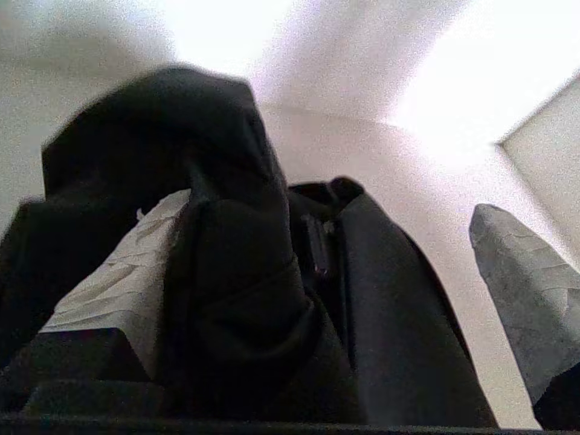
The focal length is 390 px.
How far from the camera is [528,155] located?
0.610m

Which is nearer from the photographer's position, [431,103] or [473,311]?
[473,311]

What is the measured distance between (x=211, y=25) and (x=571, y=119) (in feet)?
1.710

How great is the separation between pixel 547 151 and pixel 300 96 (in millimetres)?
403

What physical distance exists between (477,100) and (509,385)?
0.397 meters

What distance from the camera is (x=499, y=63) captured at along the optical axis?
50.5cm

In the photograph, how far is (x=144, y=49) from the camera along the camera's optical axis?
354 millimetres

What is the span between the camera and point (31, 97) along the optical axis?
12.06 inches

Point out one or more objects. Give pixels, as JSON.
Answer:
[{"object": "black fabric bag", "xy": [204, 254]}]

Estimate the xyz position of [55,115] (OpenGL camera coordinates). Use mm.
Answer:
(-179, 78, -306)

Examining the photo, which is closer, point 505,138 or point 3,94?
point 3,94

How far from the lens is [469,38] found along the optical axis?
458mm

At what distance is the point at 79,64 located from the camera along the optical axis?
1.114ft

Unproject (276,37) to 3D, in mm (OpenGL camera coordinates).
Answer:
(-13, 177, -391)

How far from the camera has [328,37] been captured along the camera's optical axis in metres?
0.408

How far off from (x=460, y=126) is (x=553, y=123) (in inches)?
5.49

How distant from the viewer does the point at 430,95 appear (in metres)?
0.518

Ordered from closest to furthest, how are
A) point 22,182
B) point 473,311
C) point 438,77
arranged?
point 22,182
point 473,311
point 438,77
